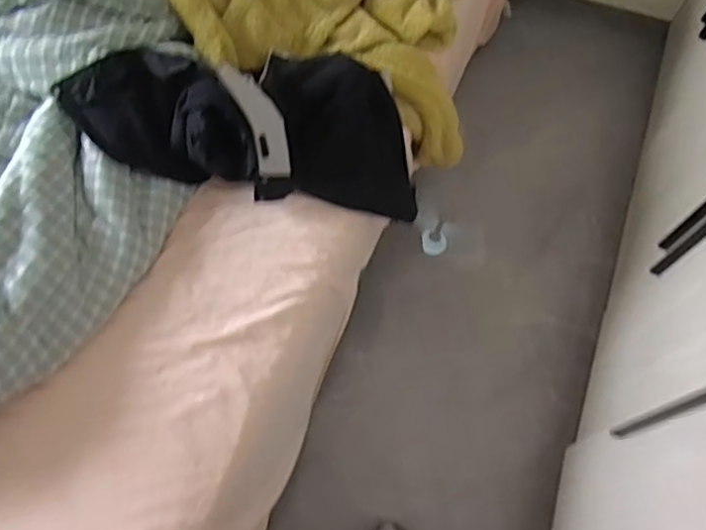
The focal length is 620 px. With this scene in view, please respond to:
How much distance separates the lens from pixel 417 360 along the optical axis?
1728 mm

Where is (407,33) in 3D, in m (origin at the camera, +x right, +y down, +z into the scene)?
(0.122, -0.521, 1.382)

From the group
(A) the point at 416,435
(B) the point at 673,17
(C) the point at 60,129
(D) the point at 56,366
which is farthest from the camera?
(B) the point at 673,17

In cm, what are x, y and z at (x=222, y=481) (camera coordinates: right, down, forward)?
(-22.1, 36.3, 106.1)

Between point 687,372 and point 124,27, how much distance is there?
1206 millimetres

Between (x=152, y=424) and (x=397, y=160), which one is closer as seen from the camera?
(x=152, y=424)

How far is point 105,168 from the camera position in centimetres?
114.9

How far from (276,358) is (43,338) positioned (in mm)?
409

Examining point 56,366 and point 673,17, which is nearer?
point 56,366

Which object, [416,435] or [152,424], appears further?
[416,435]

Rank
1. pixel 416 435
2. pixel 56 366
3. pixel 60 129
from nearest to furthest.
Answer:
1. pixel 56 366
2. pixel 60 129
3. pixel 416 435

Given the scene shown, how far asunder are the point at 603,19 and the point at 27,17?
1578mm

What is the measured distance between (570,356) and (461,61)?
872 mm

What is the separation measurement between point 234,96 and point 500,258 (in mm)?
1021

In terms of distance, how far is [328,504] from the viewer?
155.0 cm

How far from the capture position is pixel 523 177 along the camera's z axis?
6.055ft

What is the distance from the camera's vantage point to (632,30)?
186.7 centimetres

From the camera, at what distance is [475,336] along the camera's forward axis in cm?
175.9

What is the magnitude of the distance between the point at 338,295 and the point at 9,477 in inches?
26.81

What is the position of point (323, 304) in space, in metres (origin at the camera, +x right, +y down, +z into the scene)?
(-0.061, 0.078, 1.261)

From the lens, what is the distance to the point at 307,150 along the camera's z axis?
124.8 cm

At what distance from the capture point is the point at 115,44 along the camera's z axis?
1.19 m

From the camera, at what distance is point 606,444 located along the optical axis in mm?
1237
